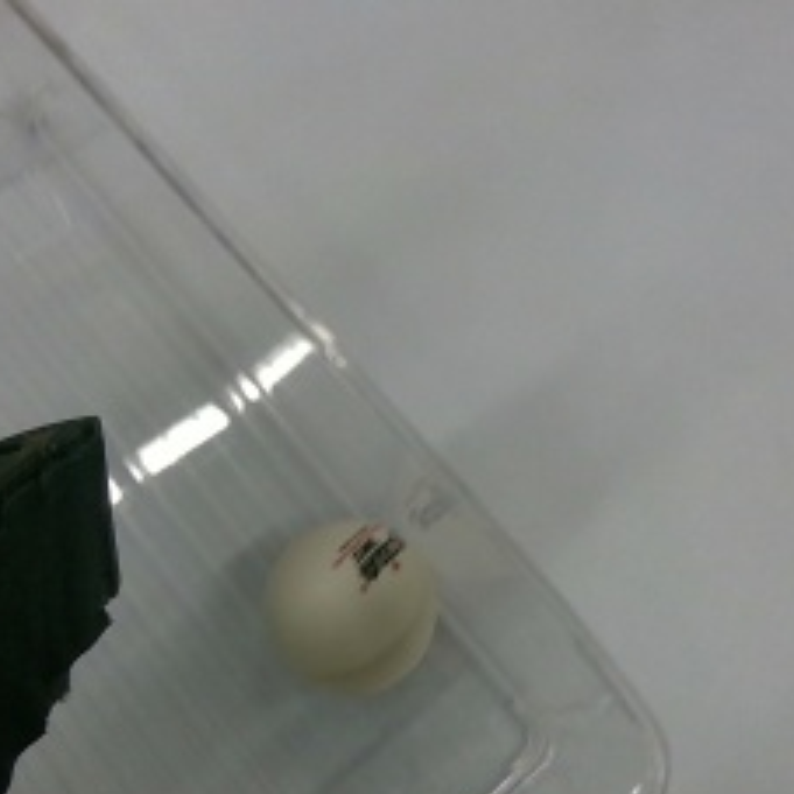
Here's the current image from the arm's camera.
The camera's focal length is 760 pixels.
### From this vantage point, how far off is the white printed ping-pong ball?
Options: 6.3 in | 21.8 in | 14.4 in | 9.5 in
6.3 in

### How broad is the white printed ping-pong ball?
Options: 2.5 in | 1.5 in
1.5 in

